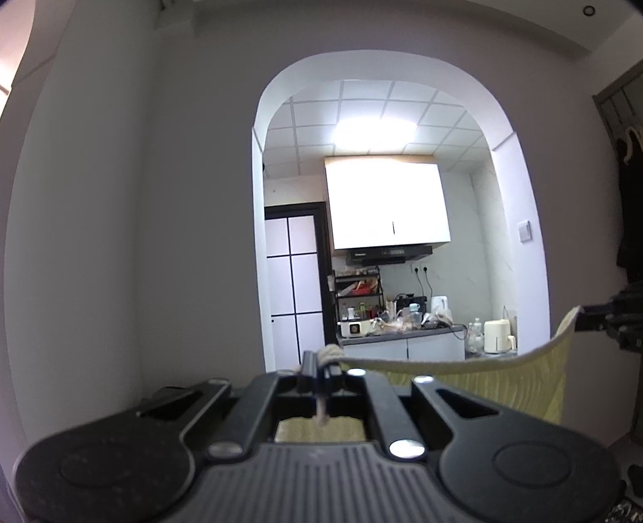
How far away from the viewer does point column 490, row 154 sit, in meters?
2.36

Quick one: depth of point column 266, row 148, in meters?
2.24

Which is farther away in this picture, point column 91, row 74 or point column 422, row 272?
point column 422, row 272

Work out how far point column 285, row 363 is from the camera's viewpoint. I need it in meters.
2.65

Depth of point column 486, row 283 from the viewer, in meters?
2.69

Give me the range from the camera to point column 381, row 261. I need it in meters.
2.57

